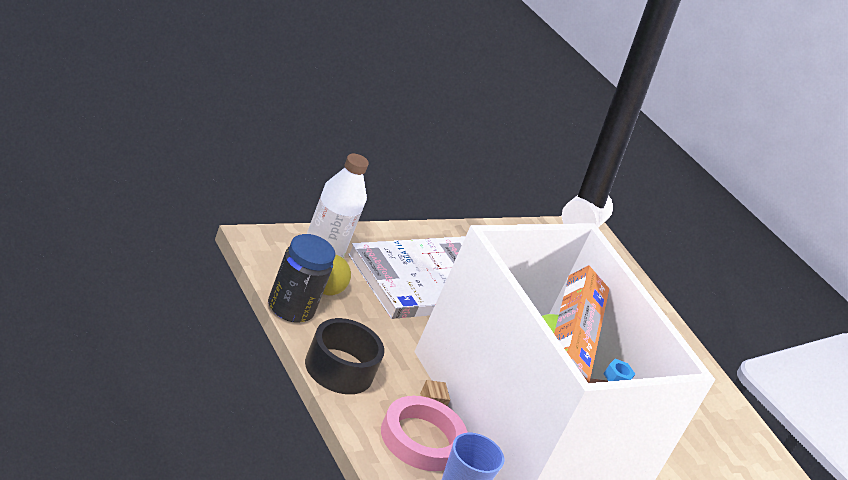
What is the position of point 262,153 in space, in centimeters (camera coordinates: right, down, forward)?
(-42.1, -22.5, 408.8)

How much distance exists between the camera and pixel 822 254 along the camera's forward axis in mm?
4553

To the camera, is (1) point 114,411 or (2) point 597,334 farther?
(1) point 114,411

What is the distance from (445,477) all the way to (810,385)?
1571 millimetres

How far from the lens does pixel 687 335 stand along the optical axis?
93.37 inches

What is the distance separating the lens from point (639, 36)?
6.951 ft

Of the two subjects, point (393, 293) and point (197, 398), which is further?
point (197, 398)

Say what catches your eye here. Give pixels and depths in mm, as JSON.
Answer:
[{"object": "jar", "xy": [302, 278], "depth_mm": 2029}, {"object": "box", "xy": [582, 317], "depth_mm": 1965}]

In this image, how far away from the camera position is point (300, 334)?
206.4 centimetres

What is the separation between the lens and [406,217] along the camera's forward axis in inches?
160.60

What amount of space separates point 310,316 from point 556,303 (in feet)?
1.122

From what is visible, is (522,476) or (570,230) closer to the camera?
(522,476)

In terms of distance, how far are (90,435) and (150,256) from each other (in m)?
0.613

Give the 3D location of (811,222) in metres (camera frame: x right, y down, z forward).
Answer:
(1.128, -0.051, 4.569)

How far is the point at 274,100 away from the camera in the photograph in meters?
4.315

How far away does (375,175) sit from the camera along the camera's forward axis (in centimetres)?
418.8

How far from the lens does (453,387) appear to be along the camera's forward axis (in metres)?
2.037

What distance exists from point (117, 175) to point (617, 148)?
6.211 feet
